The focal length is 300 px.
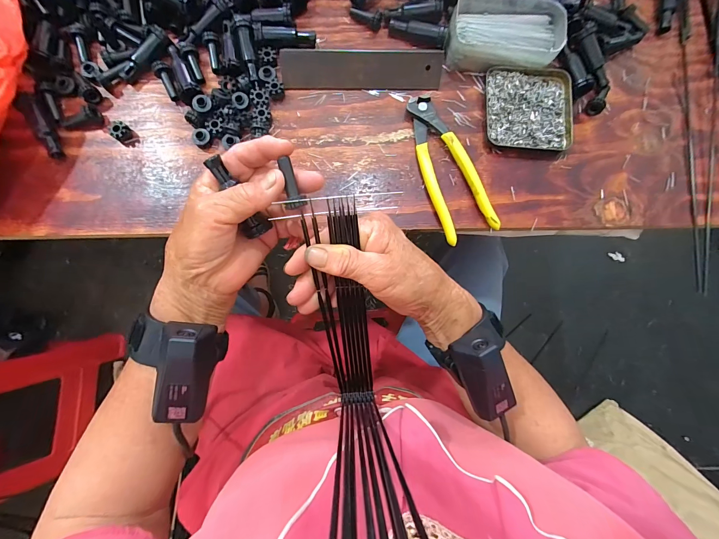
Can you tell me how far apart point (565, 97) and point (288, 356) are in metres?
0.501

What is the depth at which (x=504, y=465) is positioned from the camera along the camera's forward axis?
0.217 m

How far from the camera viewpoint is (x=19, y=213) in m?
0.312

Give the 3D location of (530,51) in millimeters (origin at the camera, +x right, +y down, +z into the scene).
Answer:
(183, -233, 326)

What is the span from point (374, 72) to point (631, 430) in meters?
1.175

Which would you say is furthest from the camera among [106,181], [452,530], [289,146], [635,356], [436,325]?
[635,356]

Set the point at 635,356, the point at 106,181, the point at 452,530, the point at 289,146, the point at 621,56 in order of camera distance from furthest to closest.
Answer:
the point at 635,356
the point at 621,56
the point at 106,181
the point at 289,146
the point at 452,530

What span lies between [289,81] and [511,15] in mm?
264

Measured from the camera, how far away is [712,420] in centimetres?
101.1

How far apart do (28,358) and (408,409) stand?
0.996 meters

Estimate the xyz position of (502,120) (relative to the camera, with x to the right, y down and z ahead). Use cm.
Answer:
(16.0, -16.7, 34.0)

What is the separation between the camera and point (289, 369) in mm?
475

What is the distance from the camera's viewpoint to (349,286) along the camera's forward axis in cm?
26.9

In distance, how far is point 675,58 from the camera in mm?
361

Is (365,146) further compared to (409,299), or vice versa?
(365,146)

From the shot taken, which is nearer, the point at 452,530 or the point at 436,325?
the point at 452,530

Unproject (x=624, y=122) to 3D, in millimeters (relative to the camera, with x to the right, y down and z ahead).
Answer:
(305, -169, 350)

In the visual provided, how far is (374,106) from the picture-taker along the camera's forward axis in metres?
0.342

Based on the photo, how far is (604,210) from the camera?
33.8cm

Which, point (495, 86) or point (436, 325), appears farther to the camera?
point (495, 86)

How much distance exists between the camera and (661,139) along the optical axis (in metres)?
0.347

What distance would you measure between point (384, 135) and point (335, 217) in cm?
16.0

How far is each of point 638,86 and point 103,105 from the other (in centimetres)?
60.4
